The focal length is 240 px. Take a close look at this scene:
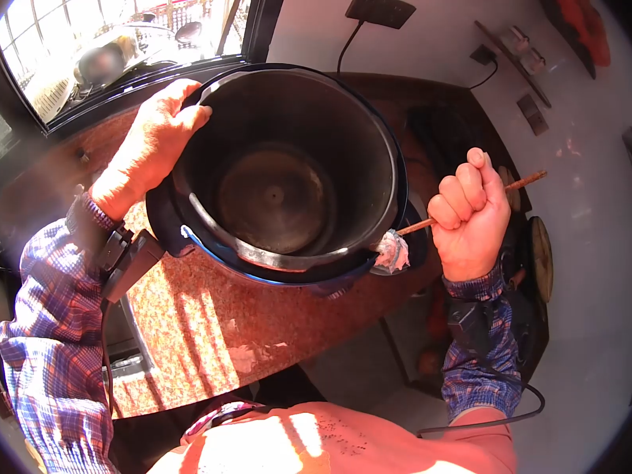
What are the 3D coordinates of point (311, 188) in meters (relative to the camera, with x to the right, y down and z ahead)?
(-0.008, -0.078, 0.389)

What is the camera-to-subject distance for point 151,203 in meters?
0.19

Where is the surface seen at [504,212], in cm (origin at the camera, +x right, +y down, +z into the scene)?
(17.8, -2.0, 17.8)

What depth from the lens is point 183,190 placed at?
0.18 m

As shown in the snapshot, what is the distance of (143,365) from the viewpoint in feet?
1.07

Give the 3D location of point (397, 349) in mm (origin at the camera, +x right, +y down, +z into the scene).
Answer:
(503, 698, 1334)

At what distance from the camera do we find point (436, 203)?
21.1cm

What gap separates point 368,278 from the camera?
501 mm

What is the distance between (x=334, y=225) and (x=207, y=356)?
326mm

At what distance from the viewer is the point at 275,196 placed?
0.36 meters

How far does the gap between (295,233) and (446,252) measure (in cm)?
21.8

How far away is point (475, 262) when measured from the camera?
0.20 meters

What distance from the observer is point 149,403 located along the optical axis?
0.30 m

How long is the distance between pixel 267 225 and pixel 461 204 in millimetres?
256

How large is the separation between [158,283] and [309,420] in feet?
1.10

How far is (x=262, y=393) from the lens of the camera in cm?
60.8

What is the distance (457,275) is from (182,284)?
421 mm
